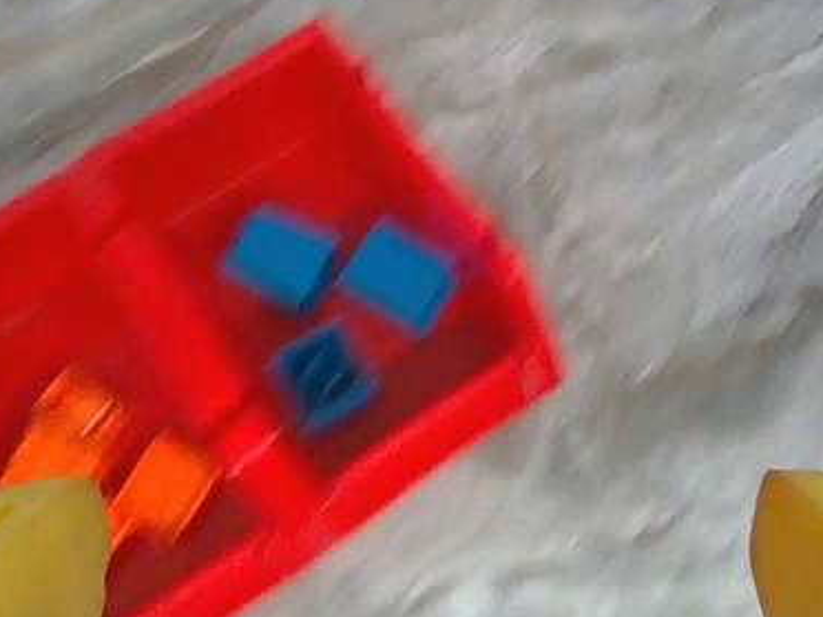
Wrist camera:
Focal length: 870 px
Facing the same way as the lens, would the small blue brick at (282, 253) be off to your right or left?
left
In a coordinate system for this image where y increases upward, would the orange lego at (169, 483) get a lower y value than the small blue brick at (282, 253)?
yes
If the orange lego at (169, 483) and the blue lego at (399, 275) swapped places, which way would the orange lego at (169, 483) have to move across the image, right or left?
right
Packing a shelf left to right in the order shown in the photo, does the blue lego at (399, 275) go in before or after the orange lego at (169, 483)?
after
If the gripper pulled the small blue brick at (282, 253) sideways toward itself, which way would the small blue brick at (282, 253) slide, left or right, from the camera's view?
right
